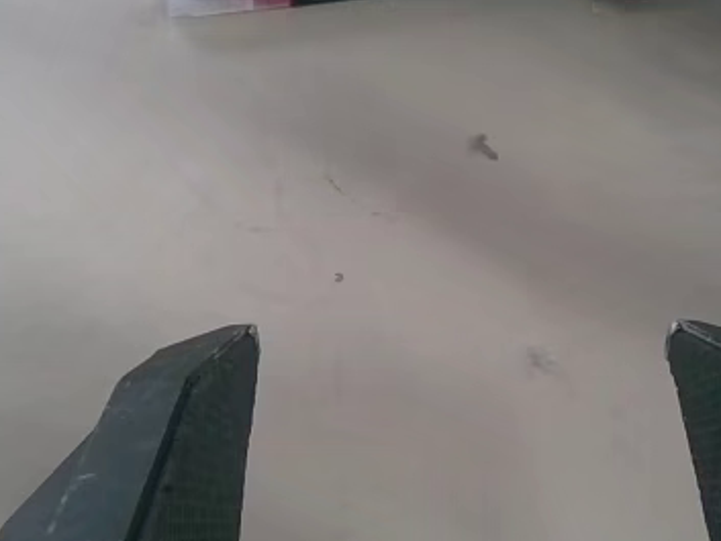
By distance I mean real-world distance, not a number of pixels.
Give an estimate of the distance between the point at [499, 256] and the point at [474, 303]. 1.4 cm
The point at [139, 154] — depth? 18.8 cm
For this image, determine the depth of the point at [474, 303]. 16.8 cm
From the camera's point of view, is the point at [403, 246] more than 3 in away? yes
